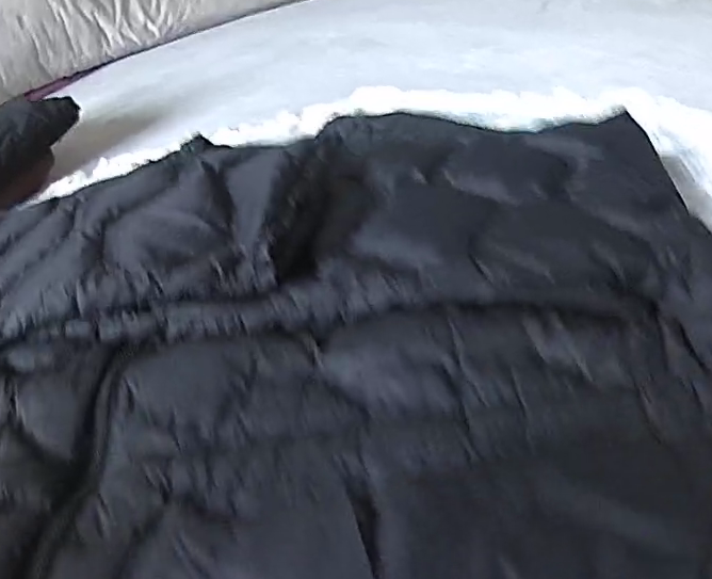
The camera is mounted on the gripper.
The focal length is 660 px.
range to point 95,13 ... 132 centimetres
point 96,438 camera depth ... 29 centimetres
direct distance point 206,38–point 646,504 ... 139 centimetres
